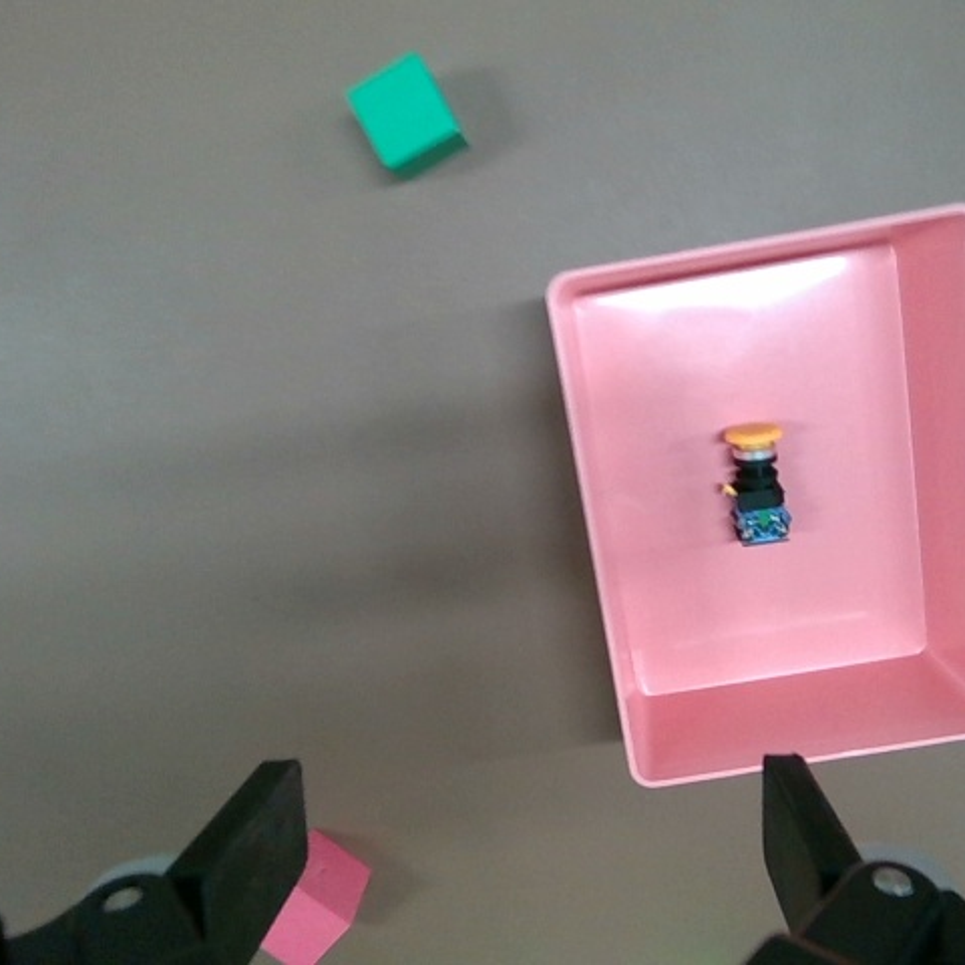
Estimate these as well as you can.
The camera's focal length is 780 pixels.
- what correction lines the end effector up with the green cube? horizontal and vertical
In metres, please.
- 0.090 m left / 0.239 m up
- How far forward along the approach axis does the green cube sit relative to the gripper's fingertips in metres?
- 0.323 m
